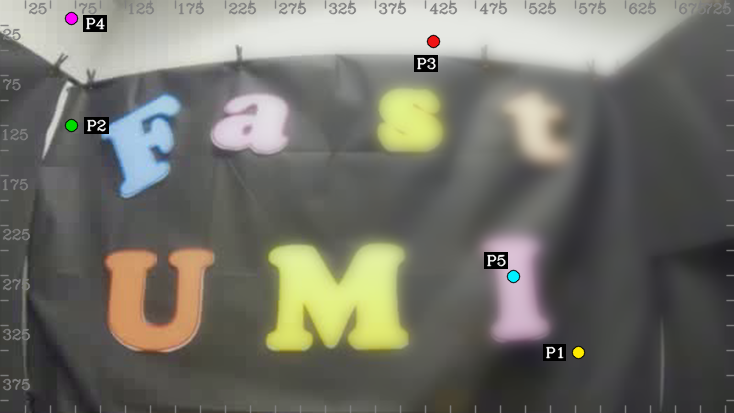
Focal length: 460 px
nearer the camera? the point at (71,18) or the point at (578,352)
Should be the point at (578,352).
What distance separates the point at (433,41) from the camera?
The point at (433,41) sits about 1.6 m away.
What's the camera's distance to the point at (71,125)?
1.4 m.
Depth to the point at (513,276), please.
It's roughly 1.1 m from the lens.
